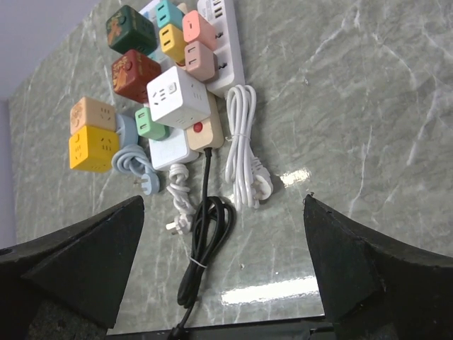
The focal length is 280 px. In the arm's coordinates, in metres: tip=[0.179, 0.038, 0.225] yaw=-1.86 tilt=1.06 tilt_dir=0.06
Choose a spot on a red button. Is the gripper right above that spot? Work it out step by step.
Red button: at (197, 127)
Where the gripper would land: (326, 197)
Error right in the picture ≈ -0.175 m
Error up in the picture ≈ 0.102 m
Picture right, in the arm's axes = (cos(yaw), sin(yaw)) = (cos(-1.86), sin(-1.86)) = (-0.285, -0.958)
Picture up, in the arm's axes = (-sin(yaw), cos(yaw)) = (0.958, -0.285)
Move = error right * picture right + error up * picture up = -0.175 * (-0.285, -0.958) + 0.102 * (0.958, -0.285) = (0.148, 0.139) m
New position = tip + move = (0.179, 0.038) + (0.148, 0.139) = (0.327, 0.177) m
Distance to move = sqrt(0.148^2 + 0.139^2) = 0.203 m
Lined up (within 0.02 m)? 0.203 >= 0.02, so no
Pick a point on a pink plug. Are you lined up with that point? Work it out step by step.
Pink plug: at (197, 30)
Where the gripper would land: (326, 197)
Error right in the picture ≈ -0.143 m
Error up in the picture ≈ 0.222 m
Picture right, in the arm's axes = (cos(yaw), sin(yaw)) = (cos(-1.86), sin(-1.86)) = (-0.285, -0.958)
Picture up, in the arm's axes = (-sin(yaw), cos(yaw)) = (0.958, -0.285)
Move = error right * picture right + error up * picture up = -0.143 * (-0.285, -0.958) + 0.222 * (0.958, -0.285) = (0.253, 0.074) m
New position = tip + move = (0.179, 0.038) + (0.253, 0.074) = (0.432, 0.112) m
Distance to move = sqrt(0.253^2 + 0.074^2) = 0.264 m
Lined up (within 0.02 m)? 0.264 >= 0.02, so no
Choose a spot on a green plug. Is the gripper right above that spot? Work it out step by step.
Green plug: at (148, 129)
Where the gripper would land: (326, 197)
Error right in the picture ≈ -0.226 m
Error up in the picture ≈ 0.097 m
Picture right, in the arm's axes = (cos(yaw), sin(yaw)) = (cos(-1.86), sin(-1.86)) = (-0.285, -0.958)
Picture up, in the arm's axes = (-sin(yaw), cos(yaw)) = (0.958, -0.285)
Move = error right * picture right + error up * picture up = -0.226 * (-0.285, -0.958) + 0.097 * (0.958, -0.285) = (0.157, 0.189) m
New position = tip + move = (0.179, 0.038) + (0.157, 0.189) = (0.336, 0.227) m
Distance to move = sqrt(0.157^2 + 0.189^2) = 0.246 m
Lined up (within 0.02 m)? 0.246 >= 0.02, so no
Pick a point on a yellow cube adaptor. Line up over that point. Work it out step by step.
Yellow cube adaptor: at (93, 145)
Where the gripper would land: (326, 197)
Error right in the picture ≈ -0.344 m
Error up in the picture ≈ 0.082 m
Picture right, in the arm's axes = (cos(yaw), sin(yaw)) = (cos(-1.86), sin(-1.86)) = (-0.285, -0.958)
Picture up, in the arm's axes = (-sin(yaw), cos(yaw)) = (0.958, -0.285)
Move = error right * picture right + error up * picture up = -0.344 * (-0.285, -0.958) + 0.082 * (0.958, -0.285) = (0.177, 0.306) m
New position = tip + move = (0.179, 0.038) + (0.177, 0.306) = (0.356, 0.344) m
Distance to move = sqrt(0.177^2 + 0.306^2) = 0.354 m
Already lined up (within 0.02 m)? 0.354 >= 0.02, so no
